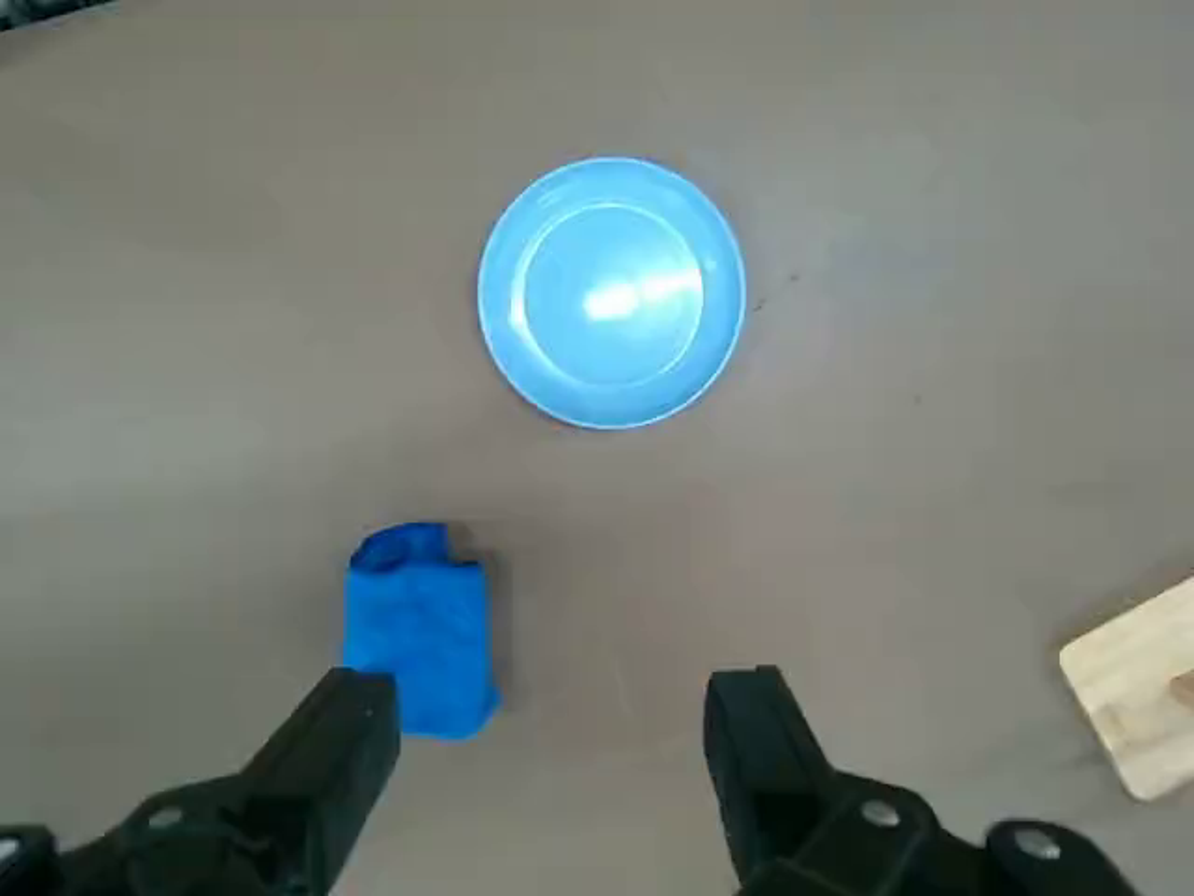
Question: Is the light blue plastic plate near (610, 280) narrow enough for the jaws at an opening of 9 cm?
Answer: no

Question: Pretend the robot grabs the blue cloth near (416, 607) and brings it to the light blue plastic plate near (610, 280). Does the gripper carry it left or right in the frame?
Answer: right

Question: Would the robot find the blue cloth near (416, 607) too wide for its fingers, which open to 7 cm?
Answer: yes

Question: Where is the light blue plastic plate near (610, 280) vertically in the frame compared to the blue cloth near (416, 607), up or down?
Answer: up

